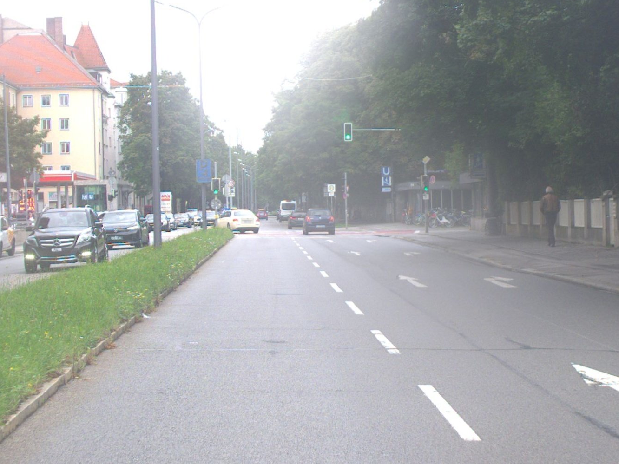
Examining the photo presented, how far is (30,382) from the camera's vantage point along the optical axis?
11.2 meters

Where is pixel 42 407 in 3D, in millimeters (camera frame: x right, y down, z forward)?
(-1915, 1248, 11389)

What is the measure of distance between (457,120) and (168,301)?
32.4 metres

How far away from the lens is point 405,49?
191 feet

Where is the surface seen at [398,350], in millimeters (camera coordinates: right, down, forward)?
(933, 1245, 16821)

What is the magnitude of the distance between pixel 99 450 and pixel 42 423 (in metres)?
1.25

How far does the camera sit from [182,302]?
25.3 m

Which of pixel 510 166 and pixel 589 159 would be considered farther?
pixel 510 166

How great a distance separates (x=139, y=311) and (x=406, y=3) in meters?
39.7

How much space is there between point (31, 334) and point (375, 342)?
4777 mm

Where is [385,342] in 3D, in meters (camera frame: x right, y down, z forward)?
(0.86, 1.24, 17.95)

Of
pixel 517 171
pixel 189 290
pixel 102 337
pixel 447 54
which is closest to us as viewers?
pixel 102 337

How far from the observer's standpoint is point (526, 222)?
67037 millimetres

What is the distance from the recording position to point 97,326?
16.1m

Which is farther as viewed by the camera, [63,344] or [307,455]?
[63,344]

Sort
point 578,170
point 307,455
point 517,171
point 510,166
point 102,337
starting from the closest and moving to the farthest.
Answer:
1. point 307,455
2. point 102,337
3. point 578,170
4. point 517,171
5. point 510,166

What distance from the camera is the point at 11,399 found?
414 inches

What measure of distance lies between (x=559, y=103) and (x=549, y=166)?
886 centimetres

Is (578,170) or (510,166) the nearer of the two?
(578,170)

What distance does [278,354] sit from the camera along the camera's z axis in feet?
53.6

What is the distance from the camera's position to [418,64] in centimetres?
6040

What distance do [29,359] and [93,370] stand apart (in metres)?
1.61

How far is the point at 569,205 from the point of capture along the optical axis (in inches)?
1981
